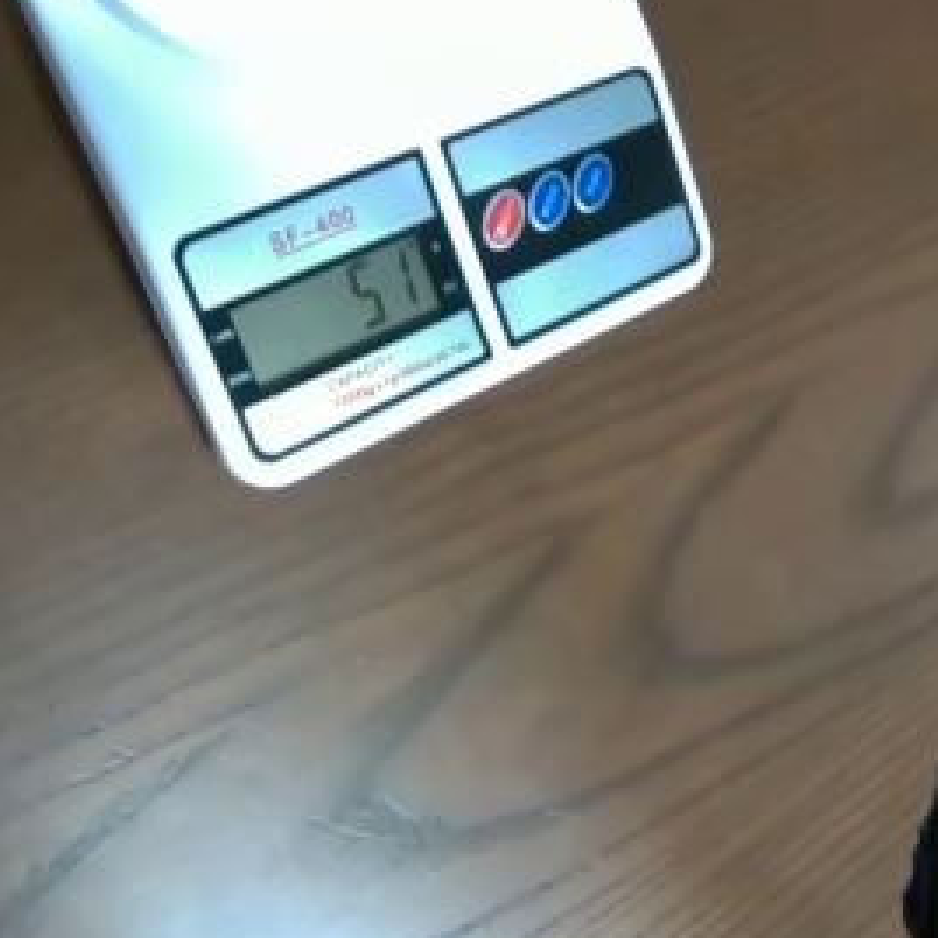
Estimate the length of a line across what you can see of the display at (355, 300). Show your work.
Actual size ≈ 5.0 cm
Edge pixels: (245, 348), (428, 269)
Apparent size = √((428 − 245)² + (348 − 269)²) = 199 px
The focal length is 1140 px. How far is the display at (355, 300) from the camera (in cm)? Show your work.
Distance = focal length × actual size ÷ apparent size = 1140 × 5.0 ÷ 199 = 28.6 cm
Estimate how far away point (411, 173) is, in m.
0.278
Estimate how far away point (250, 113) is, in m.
0.262
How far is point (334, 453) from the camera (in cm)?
27.4
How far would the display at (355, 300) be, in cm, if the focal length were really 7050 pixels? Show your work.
Distance = focal length × actual size ÷ apparent size = 7050 × 5.0 ÷ 199 = 177.1 cm
